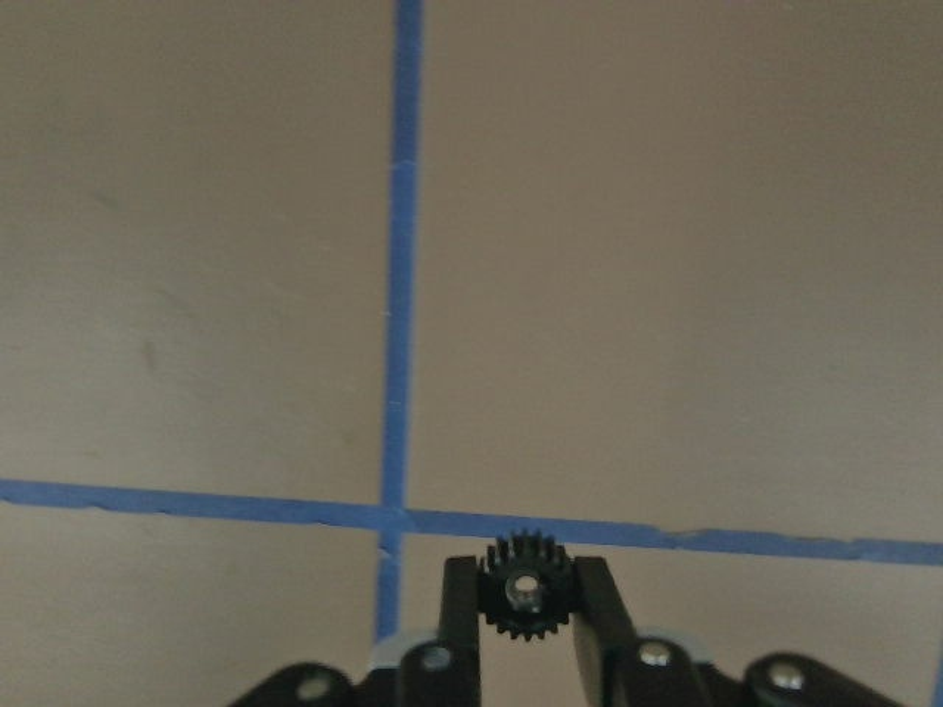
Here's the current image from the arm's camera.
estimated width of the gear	0.8 inches
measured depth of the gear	5.5 inches
